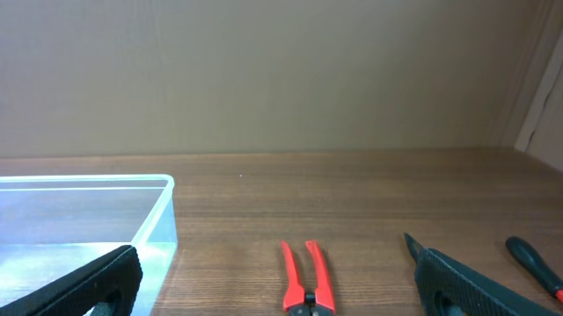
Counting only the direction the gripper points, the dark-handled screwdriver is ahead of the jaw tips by 7.1 in.
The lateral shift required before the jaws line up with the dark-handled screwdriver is 11.2 in right.
